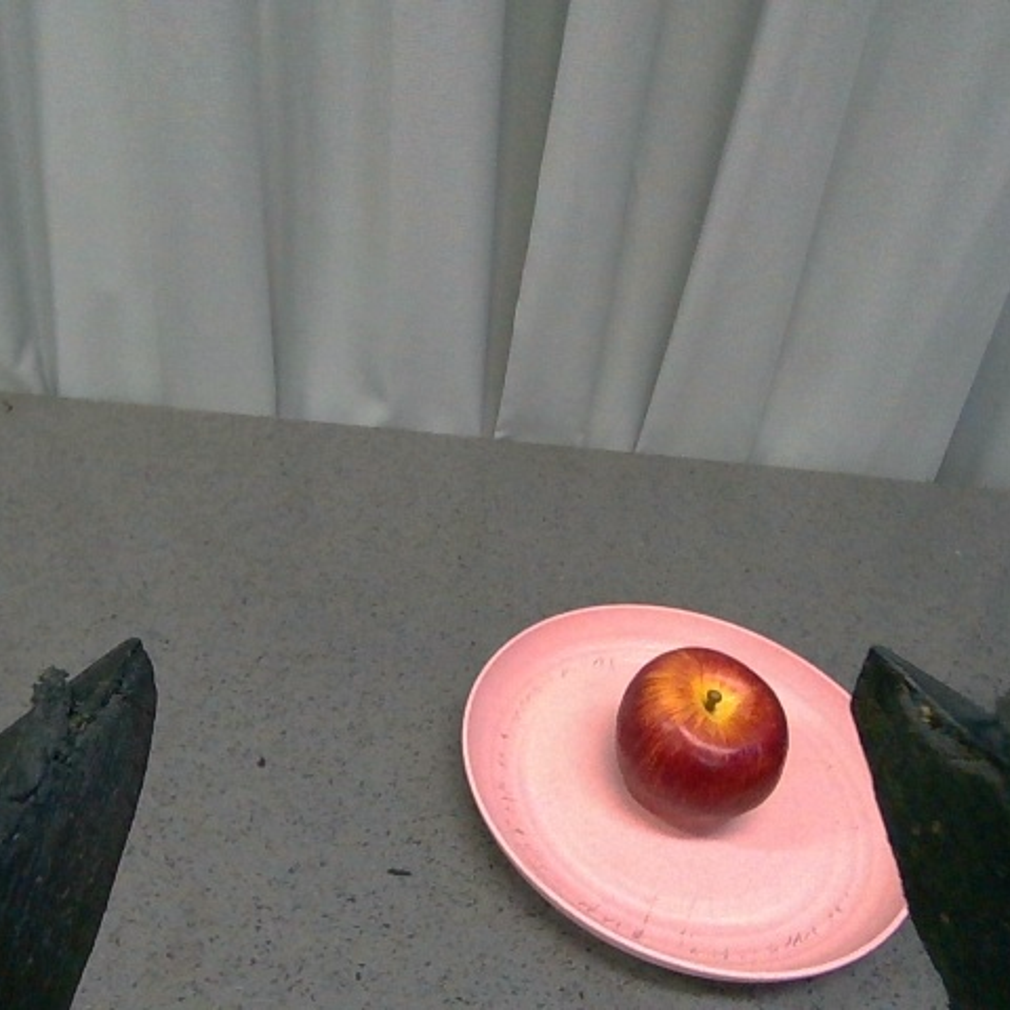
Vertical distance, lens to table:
35.1cm.
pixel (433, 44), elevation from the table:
31.0cm.
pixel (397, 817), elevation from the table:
0.0cm.
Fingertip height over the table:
28.0cm.
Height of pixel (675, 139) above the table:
26.0cm.
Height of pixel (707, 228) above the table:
20.4cm.
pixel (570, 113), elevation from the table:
27.5cm.
